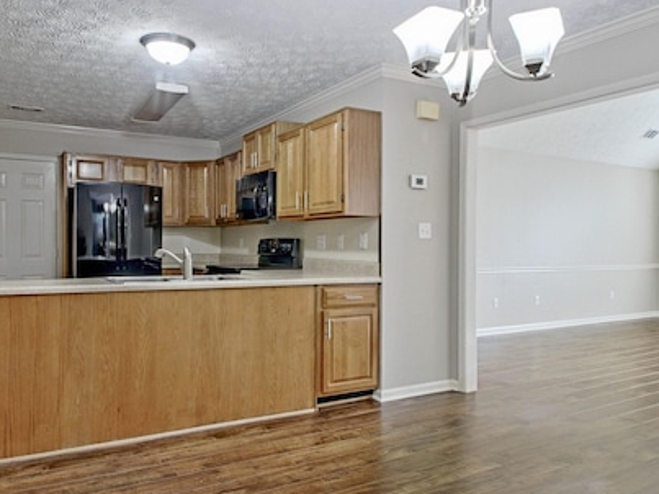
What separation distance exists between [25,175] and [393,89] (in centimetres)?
398

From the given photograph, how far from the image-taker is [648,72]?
3.09 metres

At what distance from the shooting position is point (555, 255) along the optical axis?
769cm

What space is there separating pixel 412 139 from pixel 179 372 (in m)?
2.39

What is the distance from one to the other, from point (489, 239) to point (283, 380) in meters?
4.24

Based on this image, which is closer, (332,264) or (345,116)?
(345,116)

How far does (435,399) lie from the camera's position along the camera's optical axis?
4.02m

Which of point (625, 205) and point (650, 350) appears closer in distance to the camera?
point (650, 350)

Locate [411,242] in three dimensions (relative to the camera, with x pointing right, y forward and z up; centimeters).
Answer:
(60, 411, 3)

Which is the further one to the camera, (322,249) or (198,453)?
(322,249)

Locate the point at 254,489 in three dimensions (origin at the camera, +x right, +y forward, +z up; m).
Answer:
(-0.35, 2.45, -1.12)

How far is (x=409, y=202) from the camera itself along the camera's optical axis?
4.10 m

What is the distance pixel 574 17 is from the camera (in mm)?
3111

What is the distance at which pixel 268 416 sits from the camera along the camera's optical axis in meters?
3.47

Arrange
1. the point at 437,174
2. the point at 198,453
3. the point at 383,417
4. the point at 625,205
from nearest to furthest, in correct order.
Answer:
the point at 198,453 < the point at 383,417 < the point at 437,174 < the point at 625,205

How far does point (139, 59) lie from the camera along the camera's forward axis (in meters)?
3.62

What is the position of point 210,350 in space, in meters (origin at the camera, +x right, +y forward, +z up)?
(-0.74, 3.24, -0.64)

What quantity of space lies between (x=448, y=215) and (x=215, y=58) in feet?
7.01

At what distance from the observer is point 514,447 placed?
3.11 metres

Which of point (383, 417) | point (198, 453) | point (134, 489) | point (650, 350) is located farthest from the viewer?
point (650, 350)

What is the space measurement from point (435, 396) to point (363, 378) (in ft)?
1.98

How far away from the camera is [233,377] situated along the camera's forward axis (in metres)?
3.33

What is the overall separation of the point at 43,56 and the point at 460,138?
309cm
